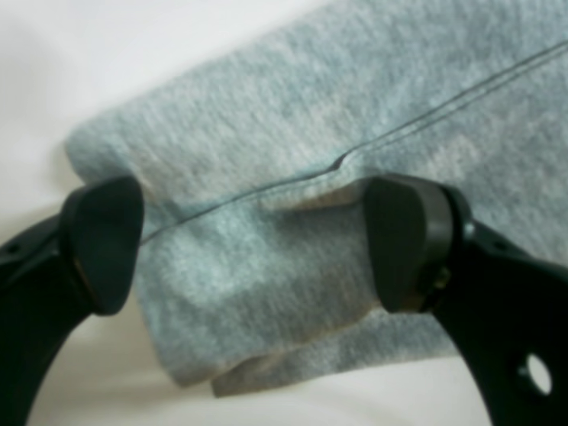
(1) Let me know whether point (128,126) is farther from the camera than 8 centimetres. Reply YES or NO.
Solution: YES.
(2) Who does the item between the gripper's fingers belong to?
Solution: I can't tell from the photo who owns it.
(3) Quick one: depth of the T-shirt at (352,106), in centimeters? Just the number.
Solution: 12.1
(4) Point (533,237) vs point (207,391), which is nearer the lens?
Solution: point (533,237)
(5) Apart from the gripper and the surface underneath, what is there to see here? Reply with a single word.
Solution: Fabric
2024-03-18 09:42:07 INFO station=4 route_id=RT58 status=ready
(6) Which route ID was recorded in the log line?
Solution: RT58
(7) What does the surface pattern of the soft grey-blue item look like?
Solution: It has a mottled, heathered look with lighter and darker flecks.
